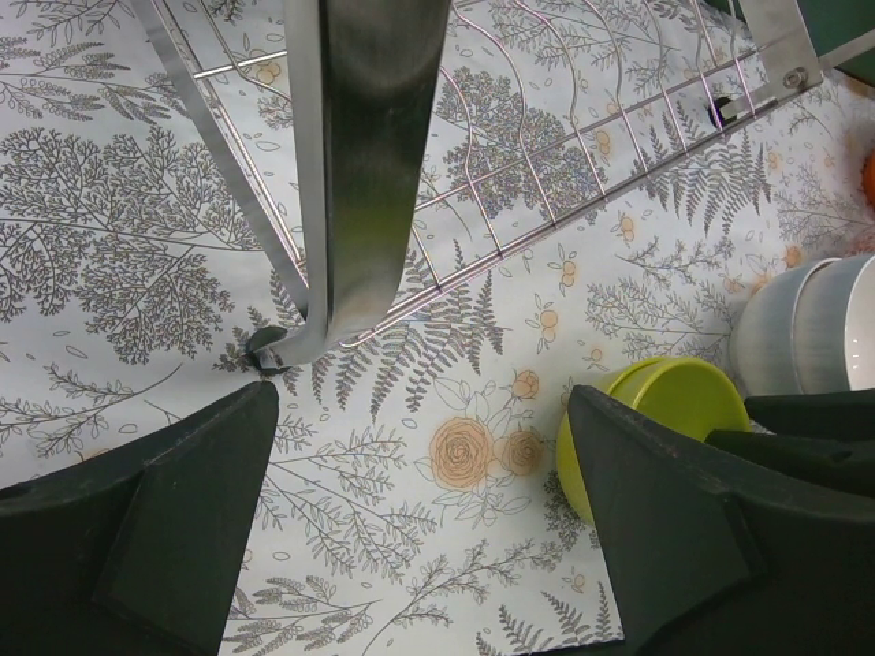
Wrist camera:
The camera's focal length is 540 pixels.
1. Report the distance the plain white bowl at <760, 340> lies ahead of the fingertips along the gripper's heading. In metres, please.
Approx. 0.138 m.
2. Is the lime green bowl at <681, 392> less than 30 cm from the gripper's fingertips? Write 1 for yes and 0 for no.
1
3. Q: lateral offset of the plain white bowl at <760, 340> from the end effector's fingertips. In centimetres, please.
21.9 cm right or so.
